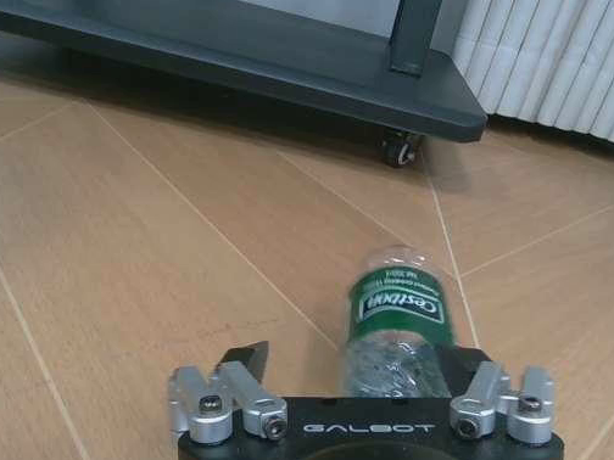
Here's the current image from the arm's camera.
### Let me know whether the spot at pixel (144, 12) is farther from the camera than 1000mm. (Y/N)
N

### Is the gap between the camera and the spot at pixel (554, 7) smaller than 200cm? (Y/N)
Y

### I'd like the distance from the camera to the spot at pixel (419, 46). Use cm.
55.3cm

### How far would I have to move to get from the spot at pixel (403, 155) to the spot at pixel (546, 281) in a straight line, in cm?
21.6cm

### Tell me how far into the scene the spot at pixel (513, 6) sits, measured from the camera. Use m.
0.689m

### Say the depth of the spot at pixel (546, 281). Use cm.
40.0cm

